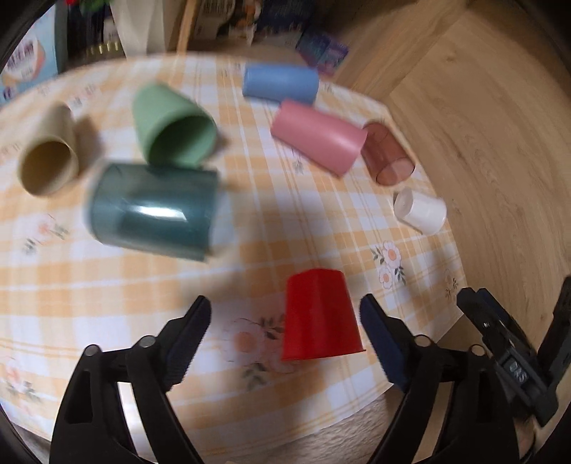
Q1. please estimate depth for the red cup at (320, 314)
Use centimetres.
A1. Approximately 14.1 cm.

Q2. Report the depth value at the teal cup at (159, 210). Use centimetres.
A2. Close to 11.7 cm.

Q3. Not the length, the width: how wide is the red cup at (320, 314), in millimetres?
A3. Roughly 51 mm.

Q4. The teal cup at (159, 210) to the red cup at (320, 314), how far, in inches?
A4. Roughly 4.9 in in a straight line.

